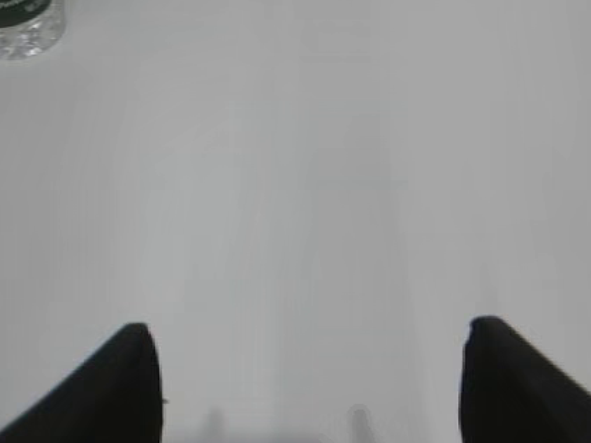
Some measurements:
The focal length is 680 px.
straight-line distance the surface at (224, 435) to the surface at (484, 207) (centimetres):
17.5
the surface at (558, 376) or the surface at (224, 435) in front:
surface at (558, 376)
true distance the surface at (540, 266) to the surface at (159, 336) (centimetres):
18.6
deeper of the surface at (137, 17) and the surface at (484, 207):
surface at (137, 17)
